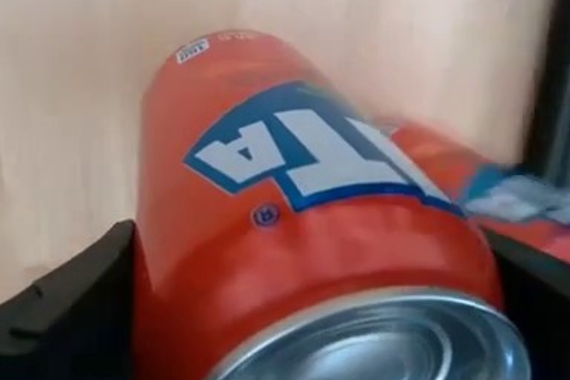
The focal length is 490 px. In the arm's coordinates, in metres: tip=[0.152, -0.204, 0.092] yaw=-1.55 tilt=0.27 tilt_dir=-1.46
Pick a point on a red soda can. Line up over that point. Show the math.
Red soda can: pixel (322, 327)
Going straight down, the gripper lands at: (301, 252)
Gap right in the picture ≈ -0.011 m, after correcting for the viewing angle (in raw pixels, the point is right of the landing spot)
Gap up in the picture ≈ 0.008 m, after correcting for the viewing angle (in raw pixels, the point is below the landing spot)
Picture right, in the arm's axes = (cos(yaw), sin(yaw)) = (cos(-1.55), sin(-1.55)) = (0.021, -1.000)
Picture up, in the arm's axes = (-sin(yaw), cos(yaw)) = (1.000, 0.021)
Move = gap right · picture right + gap up · picture up = -0.011 · (0.021, -1.000) + 0.008 · (1.000, 0.021) = (0.008, 0.011) m
New position = tip + move = (0.152, -0.204) + (0.008, 0.011) = (0.160, -0.193) m
Distance to move = √(0.008² + 0.011²) = 0.014 m
Lined up before moving (within 0.02 m)? 0.014 < 0.02, so yes
